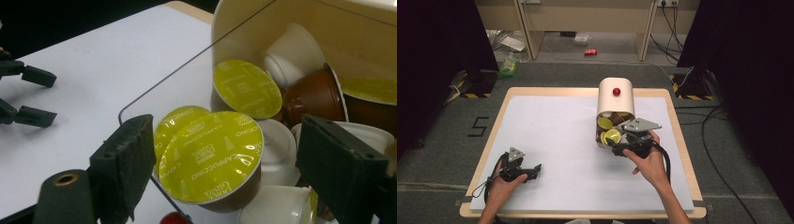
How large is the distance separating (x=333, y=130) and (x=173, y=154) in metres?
0.071

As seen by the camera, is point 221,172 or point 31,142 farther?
point 31,142

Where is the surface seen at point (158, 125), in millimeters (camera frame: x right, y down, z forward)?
(-22, 7, 128)

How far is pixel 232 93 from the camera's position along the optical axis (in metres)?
0.145

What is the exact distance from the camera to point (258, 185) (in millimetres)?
112

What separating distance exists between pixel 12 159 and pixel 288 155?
31.4cm

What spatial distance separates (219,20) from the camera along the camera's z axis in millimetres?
138

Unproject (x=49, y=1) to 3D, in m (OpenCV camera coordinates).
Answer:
(-0.295, -0.220, 0.464)

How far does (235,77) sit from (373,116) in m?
0.084

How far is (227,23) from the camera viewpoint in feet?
0.471

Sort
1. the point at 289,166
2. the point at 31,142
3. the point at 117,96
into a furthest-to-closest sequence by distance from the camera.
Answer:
the point at 117,96 > the point at 31,142 > the point at 289,166

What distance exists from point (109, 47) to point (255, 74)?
361 mm

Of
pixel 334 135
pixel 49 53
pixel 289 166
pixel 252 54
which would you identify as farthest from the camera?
pixel 49 53

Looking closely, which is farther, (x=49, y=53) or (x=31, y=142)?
(x=49, y=53)

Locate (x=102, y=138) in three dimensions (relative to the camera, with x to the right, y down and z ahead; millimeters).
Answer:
(-123, 35, 299)

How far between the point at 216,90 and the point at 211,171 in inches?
2.40

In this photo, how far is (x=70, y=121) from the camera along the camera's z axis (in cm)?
32.0

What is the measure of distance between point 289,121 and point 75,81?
346 mm

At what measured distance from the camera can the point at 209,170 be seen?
3.99 inches

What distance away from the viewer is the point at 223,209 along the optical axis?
0.106 meters

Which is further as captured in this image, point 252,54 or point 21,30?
point 21,30

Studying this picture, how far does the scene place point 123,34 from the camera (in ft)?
1.551

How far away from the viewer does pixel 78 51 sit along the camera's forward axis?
434 mm
